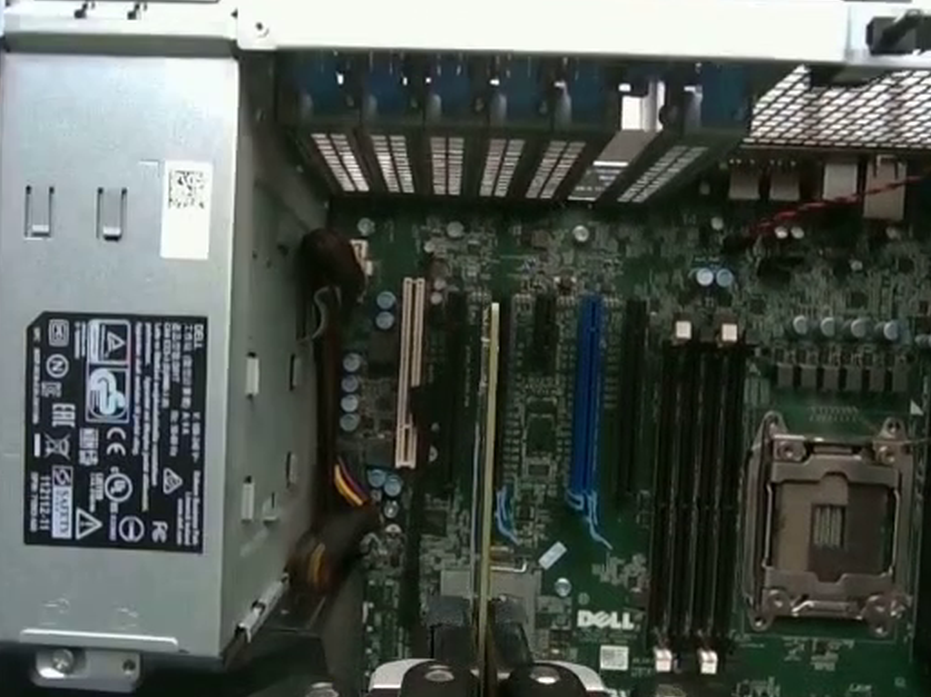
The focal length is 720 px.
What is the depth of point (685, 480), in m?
0.33
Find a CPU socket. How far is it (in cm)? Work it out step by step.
Pixel: (828, 500)
Endpoints: (825, 617), (831, 438)
Size in the image = √((831 − 825)² + (617 − 438)²) = 179 px
Actual size ≈ 8.3 cm
Depth = focal length × actual size ÷ size in the image = 720 × 8.3 ÷ 179 = 33.4 cm
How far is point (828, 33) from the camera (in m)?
0.18
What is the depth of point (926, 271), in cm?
32.8
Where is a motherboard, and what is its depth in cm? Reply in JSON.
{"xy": [710, 414], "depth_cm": 33.0}
